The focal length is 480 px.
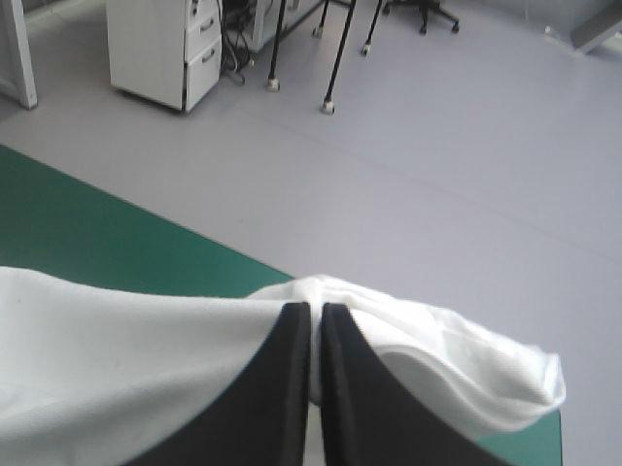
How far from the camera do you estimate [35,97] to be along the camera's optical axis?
6.985 ft

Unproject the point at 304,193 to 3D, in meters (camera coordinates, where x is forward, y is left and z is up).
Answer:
(1.996, 0.021, 0.071)

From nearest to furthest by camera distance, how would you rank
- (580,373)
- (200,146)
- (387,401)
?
(387,401) < (580,373) < (200,146)

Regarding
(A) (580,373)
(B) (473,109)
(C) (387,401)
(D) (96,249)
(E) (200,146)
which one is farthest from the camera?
(B) (473,109)

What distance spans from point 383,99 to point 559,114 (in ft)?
3.586

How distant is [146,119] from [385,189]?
112.3 cm

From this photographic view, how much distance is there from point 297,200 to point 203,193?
0.376 meters

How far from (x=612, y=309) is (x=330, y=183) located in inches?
46.09

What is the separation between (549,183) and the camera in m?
2.347

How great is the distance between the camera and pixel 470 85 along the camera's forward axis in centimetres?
301.0

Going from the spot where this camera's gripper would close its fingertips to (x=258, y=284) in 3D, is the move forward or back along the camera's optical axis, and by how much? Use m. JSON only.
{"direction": "forward", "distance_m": 0.625}

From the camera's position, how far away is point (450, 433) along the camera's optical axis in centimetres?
6.8

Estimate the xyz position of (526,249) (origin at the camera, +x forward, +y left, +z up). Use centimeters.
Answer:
(195.9, -87.7, -16.0)

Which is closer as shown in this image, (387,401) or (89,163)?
(387,401)

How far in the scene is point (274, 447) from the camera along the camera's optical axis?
62 mm

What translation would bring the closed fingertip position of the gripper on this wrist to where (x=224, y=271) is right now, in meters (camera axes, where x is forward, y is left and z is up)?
(0.631, 0.136, -0.063)

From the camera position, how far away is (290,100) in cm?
256.3

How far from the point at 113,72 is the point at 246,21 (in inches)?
32.70

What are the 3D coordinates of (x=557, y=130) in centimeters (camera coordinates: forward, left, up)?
(275.6, -140.8, 45.6)

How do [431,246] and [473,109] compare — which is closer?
[431,246]

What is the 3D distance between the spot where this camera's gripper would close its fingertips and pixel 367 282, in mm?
1594

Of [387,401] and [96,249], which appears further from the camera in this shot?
[96,249]

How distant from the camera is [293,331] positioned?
10.0 cm

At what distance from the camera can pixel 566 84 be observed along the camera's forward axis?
3246 mm

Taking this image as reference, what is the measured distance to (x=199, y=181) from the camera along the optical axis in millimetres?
1934

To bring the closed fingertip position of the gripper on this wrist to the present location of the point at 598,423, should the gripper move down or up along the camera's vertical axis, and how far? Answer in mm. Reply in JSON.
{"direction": "down", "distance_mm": 594}

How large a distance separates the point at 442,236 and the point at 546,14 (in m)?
2.689
